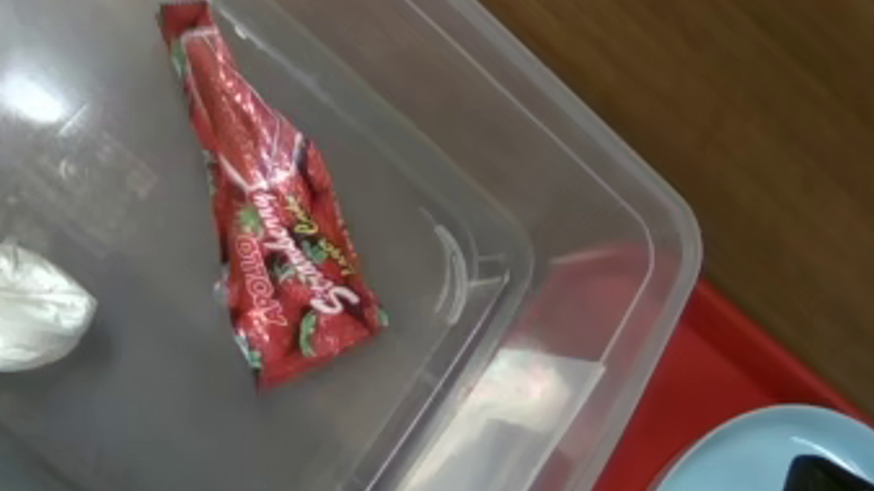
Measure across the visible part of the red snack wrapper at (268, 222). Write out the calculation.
Physical span: about 13.6 cm
Edges: (182, 4), (324, 362)
Apparent span = sqrt((324 - 182)^2 + (362 - 4)^2) = 385 px
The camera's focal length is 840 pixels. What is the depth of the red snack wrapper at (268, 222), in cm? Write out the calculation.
Depth = focal length * physical span / apparent span = 840 * 13.6 / 385 = 29.7 cm
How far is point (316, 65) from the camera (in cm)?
32.0
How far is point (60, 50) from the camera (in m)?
0.297
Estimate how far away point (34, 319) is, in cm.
24.7
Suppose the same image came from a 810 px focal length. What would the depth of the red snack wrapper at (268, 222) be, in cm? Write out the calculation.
Depth = focal length * physical span / apparent span = 810 * 13.6 / 385 = 28.6 cm
